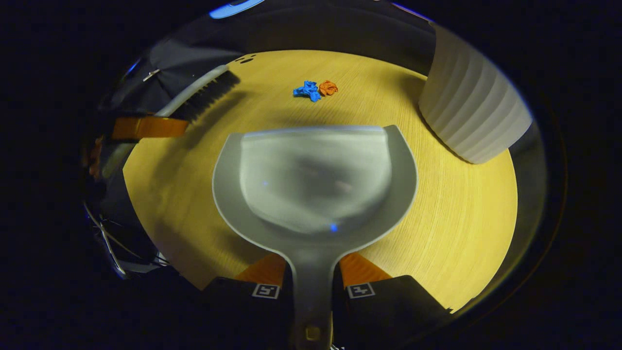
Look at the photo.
Q: Looking at this photo, what's the depth of the dustpan @ (316, 180)?
A) 35 inches B) 7 inches C) 12 inches D) 20 inches
A: B) 7 inches
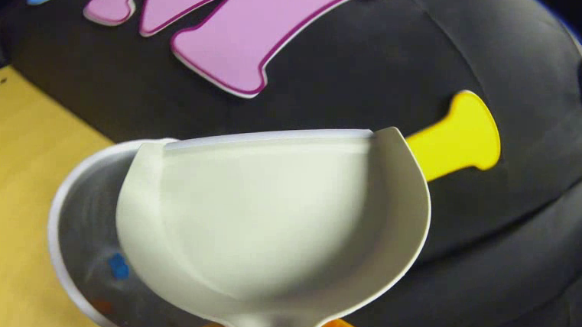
Q: Looking at this photo, what's the depth of the dustpan @ (268, 221)?
A) 6 inches B) 3 inches
A: A) 6 inches
